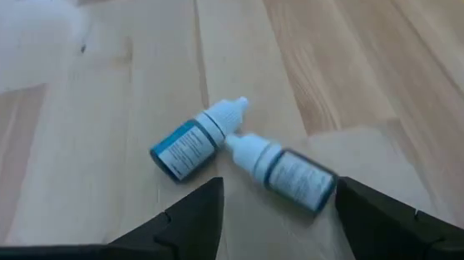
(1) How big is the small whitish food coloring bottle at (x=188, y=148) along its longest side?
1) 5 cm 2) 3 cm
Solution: 1
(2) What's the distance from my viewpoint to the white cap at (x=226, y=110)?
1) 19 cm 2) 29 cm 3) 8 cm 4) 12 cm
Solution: 4
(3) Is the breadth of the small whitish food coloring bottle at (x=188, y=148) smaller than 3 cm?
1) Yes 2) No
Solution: 1
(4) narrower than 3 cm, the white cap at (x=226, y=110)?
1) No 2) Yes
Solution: 2
